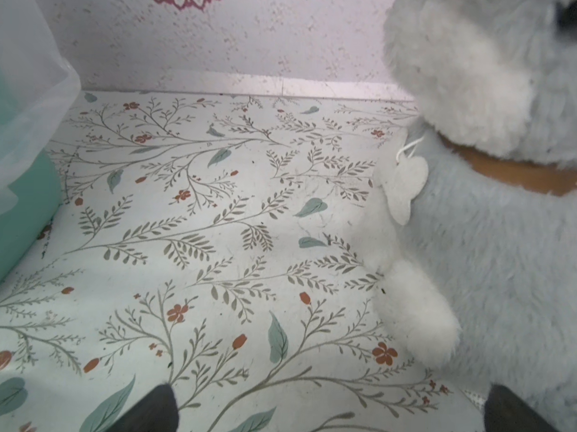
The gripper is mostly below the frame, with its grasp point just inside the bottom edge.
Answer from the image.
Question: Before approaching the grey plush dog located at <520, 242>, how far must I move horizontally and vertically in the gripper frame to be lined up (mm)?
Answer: In gripper coordinates, pointing the fingers straight at the grey plush dog located at <520, 242> calls for a shift of 78 mm right and 22 mm up.

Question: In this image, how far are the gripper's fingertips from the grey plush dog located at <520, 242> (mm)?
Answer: About 98 mm from the grey plush dog located at <520, 242>.

